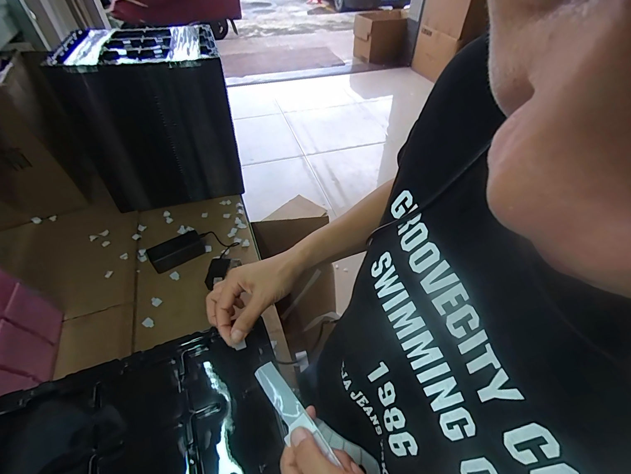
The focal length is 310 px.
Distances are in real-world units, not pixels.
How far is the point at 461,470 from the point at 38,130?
989 millimetres

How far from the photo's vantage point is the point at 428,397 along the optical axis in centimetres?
21.6

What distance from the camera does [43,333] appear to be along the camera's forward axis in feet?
1.96

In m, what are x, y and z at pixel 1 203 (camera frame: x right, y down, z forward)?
(-0.802, -0.085, 0.781)

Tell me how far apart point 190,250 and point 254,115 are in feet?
6.78

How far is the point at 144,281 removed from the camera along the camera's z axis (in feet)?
2.45

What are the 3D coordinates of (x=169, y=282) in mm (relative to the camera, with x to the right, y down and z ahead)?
(-358, 112, 749)

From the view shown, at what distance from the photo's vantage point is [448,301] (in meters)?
0.22

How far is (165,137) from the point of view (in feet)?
2.58

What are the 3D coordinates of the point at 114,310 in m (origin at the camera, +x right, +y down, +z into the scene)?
(-0.448, 0.164, 0.680)

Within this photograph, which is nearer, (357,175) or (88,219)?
(88,219)

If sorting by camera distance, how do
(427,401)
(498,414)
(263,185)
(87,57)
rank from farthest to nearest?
(263,185) → (87,57) → (427,401) → (498,414)

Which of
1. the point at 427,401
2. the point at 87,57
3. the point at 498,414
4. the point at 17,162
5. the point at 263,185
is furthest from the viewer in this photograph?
the point at 263,185

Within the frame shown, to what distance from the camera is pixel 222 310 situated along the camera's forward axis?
0.38m

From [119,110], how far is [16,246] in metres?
0.46

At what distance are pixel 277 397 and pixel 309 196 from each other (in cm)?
176.7

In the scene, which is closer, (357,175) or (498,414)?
(498,414)

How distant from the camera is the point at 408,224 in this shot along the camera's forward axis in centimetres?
25.2

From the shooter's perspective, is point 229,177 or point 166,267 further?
point 229,177

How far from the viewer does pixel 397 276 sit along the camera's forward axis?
9.65 inches

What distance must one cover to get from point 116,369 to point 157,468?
0.717ft

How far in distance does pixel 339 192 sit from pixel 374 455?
184.8 centimetres

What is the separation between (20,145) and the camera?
2.375ft
